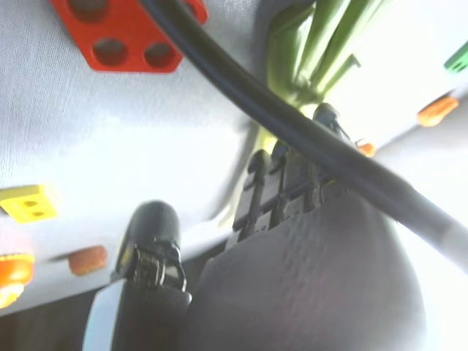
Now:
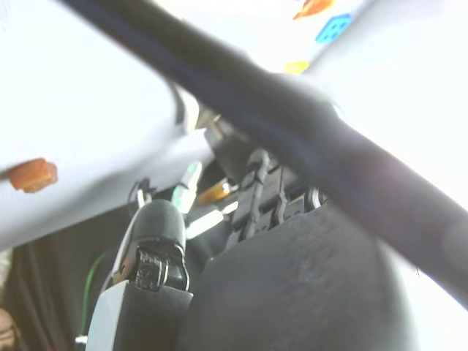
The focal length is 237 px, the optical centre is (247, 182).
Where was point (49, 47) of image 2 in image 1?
[173, 183]
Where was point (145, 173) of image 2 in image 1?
hidden
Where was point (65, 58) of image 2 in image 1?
[176, 188]
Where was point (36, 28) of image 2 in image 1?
[175, 174]
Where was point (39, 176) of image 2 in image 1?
[97, 263]
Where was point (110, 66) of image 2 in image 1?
[198, 191]
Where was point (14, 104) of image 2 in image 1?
[121, 212]
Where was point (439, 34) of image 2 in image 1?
[424, 183]
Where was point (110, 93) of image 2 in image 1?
[184, 204]
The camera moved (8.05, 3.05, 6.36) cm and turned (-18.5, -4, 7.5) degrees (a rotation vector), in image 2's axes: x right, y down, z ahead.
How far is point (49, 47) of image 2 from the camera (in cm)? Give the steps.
In image 1: (173, 183)
Lens distortion: too large to triangulate
Depth by eye ≈ 16.5 cm
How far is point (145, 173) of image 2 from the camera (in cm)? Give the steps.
In image 1: hidden, so can't triangulate
Depth by eye ≈ 57.0 cm
